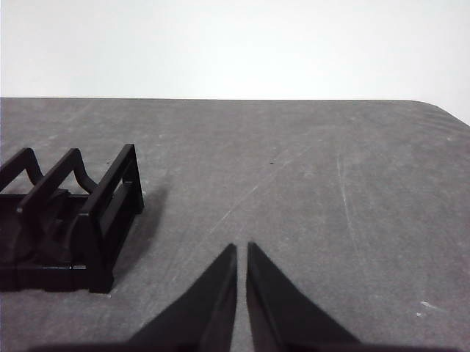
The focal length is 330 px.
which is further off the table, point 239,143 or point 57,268 It's point 57,268.
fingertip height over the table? I'd estimate 13.2cm.
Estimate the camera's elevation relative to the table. It's 22.0cm up.
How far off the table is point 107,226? Its height is 4.4cm.
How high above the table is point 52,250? Its height is 3.1cm.
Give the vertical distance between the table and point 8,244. Its height is 2.8cm.
